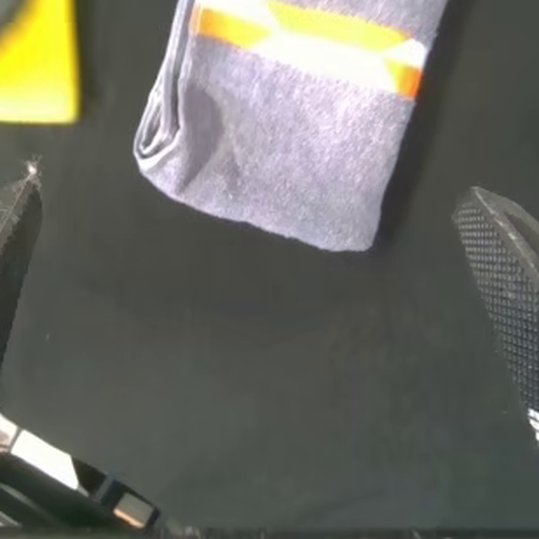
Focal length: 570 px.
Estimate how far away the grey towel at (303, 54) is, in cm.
35.1
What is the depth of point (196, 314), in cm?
42.0
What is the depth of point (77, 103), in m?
0.446
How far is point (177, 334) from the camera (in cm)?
42.5
